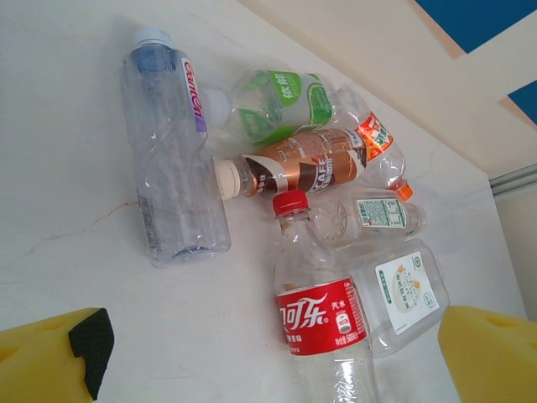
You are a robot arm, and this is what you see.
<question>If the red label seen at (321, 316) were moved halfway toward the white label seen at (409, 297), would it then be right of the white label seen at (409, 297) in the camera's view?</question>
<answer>no</answer>
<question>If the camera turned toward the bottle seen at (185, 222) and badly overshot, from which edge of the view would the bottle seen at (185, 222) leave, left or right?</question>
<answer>right</answer>
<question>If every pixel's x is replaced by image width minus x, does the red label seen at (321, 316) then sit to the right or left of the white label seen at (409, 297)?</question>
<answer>right</answer>
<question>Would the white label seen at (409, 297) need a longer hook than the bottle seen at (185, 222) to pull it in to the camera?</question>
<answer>yes</answer>
